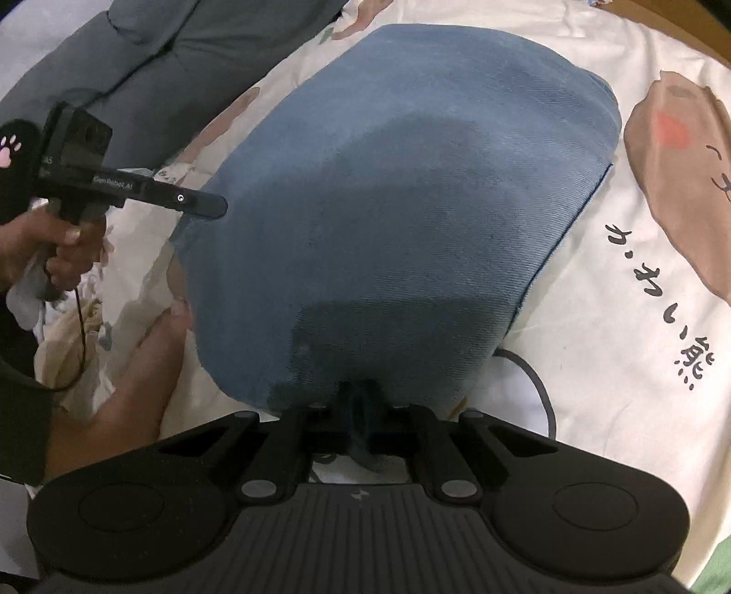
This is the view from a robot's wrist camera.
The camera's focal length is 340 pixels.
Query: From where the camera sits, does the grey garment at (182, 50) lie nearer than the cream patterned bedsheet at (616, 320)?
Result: no
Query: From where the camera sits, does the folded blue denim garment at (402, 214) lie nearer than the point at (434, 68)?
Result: yes
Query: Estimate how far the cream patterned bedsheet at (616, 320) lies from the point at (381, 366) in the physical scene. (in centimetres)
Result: 11.8 cm
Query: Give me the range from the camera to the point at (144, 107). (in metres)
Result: 0.461 m
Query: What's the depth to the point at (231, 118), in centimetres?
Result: 45.9 cm
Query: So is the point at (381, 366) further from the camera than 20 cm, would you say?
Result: no
